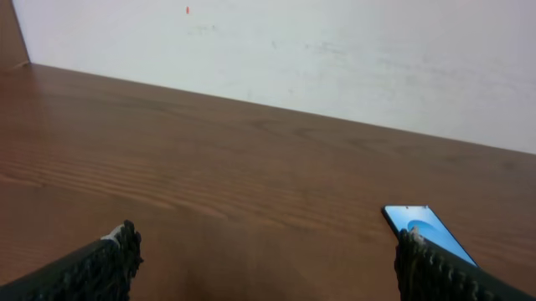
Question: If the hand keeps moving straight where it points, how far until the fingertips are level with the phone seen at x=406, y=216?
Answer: 0.21 meters

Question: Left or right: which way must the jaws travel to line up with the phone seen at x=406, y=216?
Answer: Right

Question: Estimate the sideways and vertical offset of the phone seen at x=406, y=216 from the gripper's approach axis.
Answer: Right: 0.18 meters; down: 0.16 meters

